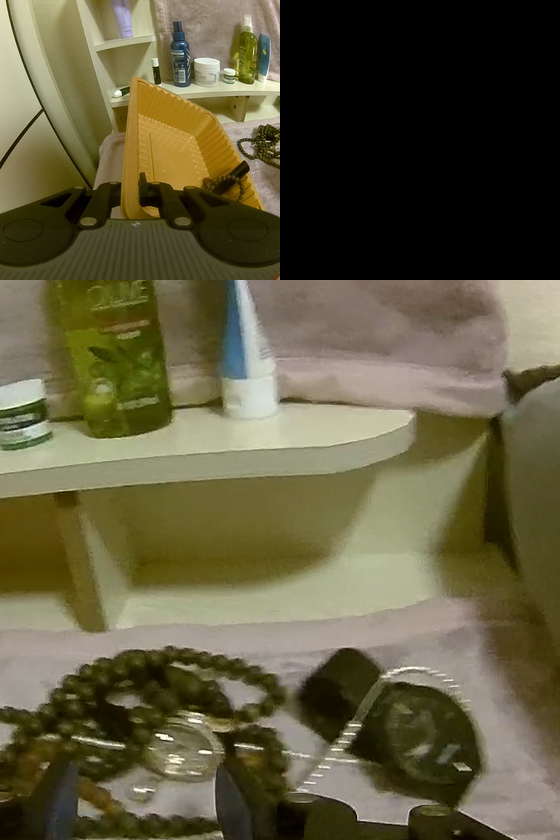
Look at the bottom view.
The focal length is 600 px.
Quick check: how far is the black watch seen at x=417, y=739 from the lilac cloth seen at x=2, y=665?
Approx. 8.1 inches
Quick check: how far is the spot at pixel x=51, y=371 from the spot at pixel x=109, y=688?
Approx. 7.6 inches
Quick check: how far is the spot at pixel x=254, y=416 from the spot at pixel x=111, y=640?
Approx. 5.4 inches
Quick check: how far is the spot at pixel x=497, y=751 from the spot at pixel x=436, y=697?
Approx. 1.4 inches
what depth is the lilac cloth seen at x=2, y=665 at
Approx. 11.2 inches
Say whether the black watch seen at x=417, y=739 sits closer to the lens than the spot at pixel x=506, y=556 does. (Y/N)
Y
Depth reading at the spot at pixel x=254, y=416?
Approx. 12.0 inches
